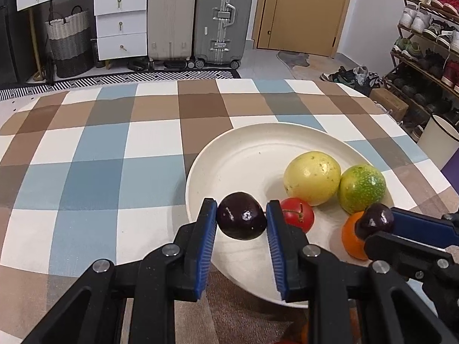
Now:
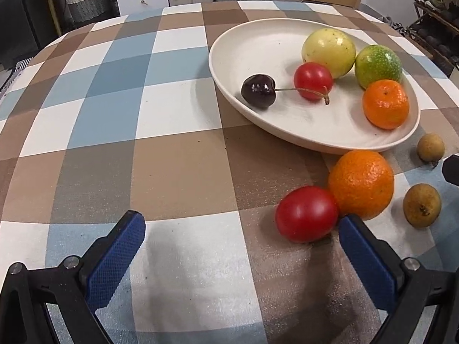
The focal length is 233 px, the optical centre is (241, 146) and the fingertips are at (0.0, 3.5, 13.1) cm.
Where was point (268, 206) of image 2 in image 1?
out of view
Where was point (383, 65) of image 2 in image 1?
[368, 195]
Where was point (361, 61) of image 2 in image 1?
[346, 190]
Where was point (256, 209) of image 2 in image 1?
out of view
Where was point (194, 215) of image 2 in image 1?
out of view
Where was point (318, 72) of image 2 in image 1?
[300, 212]
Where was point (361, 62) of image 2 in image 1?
[346, 191]
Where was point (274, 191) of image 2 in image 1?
[253, 335]
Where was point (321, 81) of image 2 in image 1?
[302, 220]
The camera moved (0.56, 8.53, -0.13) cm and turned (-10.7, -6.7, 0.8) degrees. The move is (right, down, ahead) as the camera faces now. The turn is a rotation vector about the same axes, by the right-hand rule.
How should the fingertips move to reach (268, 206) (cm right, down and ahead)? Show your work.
In image 1: out of view, so can't triangulate
Depth by eye ~ 14.8 cm
Right of the camera ~ 1.8 cm
Down from the camera ~ 4.0 cm
From the fingertips = (right, down, depth) - fingertips = (1.8, 4.0, 14.8) - (0.0, 3.5, 13.1) = (1.8, 0.5, 1.7) cm
Between the fingers? no
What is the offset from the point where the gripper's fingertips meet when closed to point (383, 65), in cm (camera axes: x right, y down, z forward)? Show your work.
In image 1: (368, 195)
Lens distortion: too large to triangulate
Depth by eye ~ 18.5 cm
Right of the camera ~ 13.9 cm
Down from the camera ~ -7.8 cm
From the fingertips = (right, down, depth) - fingertips = (13.9, -7.8, 18.5) - (0.0, 3.5, 13.1) = (13.9, -11.3, 5.4) cm
Between the fingers? no
